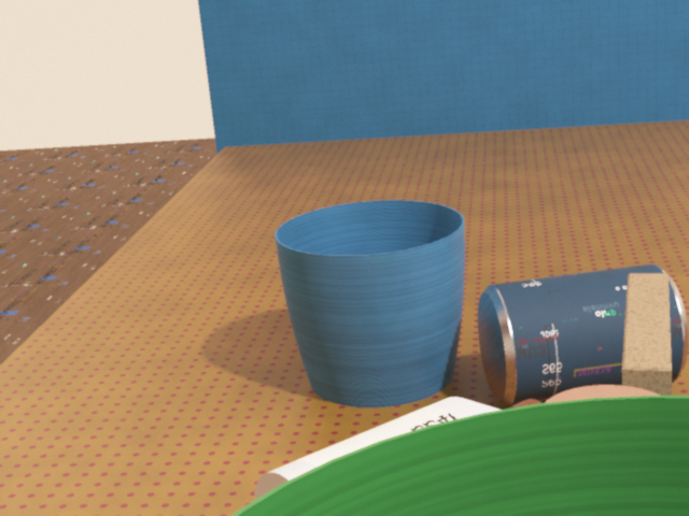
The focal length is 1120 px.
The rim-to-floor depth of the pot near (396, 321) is 4.0 inches.
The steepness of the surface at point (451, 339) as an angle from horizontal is 80°.
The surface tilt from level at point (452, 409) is 2°.
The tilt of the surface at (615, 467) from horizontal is 89°.
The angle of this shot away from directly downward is 72°.
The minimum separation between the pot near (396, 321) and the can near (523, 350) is 0.4 inches.
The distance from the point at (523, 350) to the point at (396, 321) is 3.1 inches.
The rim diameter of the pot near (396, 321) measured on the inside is 4.6 inches.
